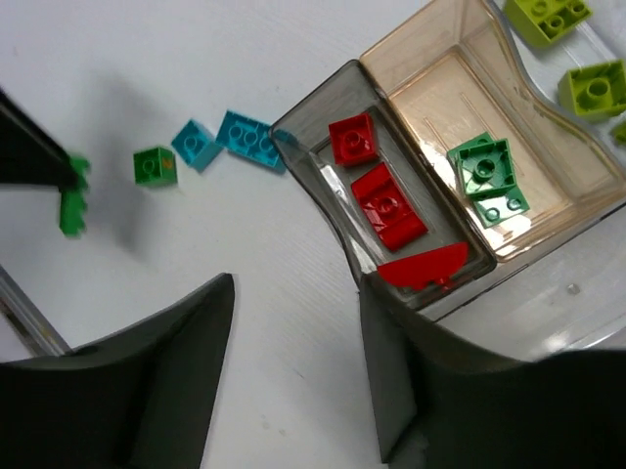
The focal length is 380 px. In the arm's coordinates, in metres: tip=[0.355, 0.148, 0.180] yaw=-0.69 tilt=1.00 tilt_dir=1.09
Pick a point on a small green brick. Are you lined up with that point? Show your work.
Small green brick: pixel (592, 92)
Spot straight below the gripper: (367, 278)
Gap right in the picture ~ 0.154 m
Gap up in the picture ~ 0.126 m
Picture right, in the arm's axes = (cos(yaw), sin(yaw)) = (cos(-0.69), sin(-0.69)) = (0.771, -0.637)
Picture up, in the arm's axes = (-sin(yaw), cos(yaw)) = (0.637, 0.771)
Move = gap right * picture right + gap up * picture up = 0.154 * (0.771, -0.637) + 0.126 * (0.637, 0.771) = (0.199, -0.001) m
Goal = tip + move = (0.355, 0.148) + (0.199, -0.001) = (0.554, 0.147) m
Distance to move = sqrt(0.199**2 + (-0.001)**2) = 0.199 m
Lined up (within 0.02 m)? 0.199 >= 0.02, so no
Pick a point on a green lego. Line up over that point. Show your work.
Green lego: pixel (155, 163)
Spot straight below the gripper: (367, 278)
Gap right in the picture ~ -0.195 m
Gap up in the picture ~ 0.103 m
Picture right, in the arm's axes = (cos(yaw), sin(yaw)) = (cos(-0.69), sin(-0.69)) = (0.771, -0.637)
Picture up, in the arm's axes = (-sin(yaw), cos(yaw)) = (0.637, 0.771)
Move = gap right * picture right + gap up * picture up = -0.195 * (0.771, -0.637) + 0.103 * (0.637, 0.771) = (-0.085, 0.204) m
Goal = tip + move = (0.355, 0.148) + (-0.085, 0.204) = (0.270, 0.352) m
Distance to move = sqrt((-0.085)**2 + 0.204**2) = 0.221 m
Lined up before moving (within 0.02 m)? 0.221 >= 0.02, so no
